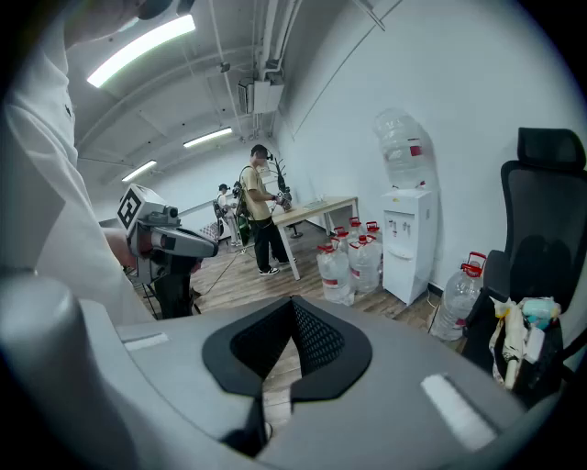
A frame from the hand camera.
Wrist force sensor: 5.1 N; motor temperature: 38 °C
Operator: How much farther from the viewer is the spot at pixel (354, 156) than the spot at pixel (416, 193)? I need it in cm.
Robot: 69.5
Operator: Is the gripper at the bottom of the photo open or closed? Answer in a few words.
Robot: It looks open.
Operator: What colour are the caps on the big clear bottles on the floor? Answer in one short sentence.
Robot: The caps are red.
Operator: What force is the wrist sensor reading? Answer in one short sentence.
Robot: The wrist force sensor reads 5.1 N.
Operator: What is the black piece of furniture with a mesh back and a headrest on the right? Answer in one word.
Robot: Chair
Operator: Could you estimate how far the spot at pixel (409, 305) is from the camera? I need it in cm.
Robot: 83.9
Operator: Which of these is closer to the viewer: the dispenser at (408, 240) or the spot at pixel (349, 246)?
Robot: dispenser at (408, 240)
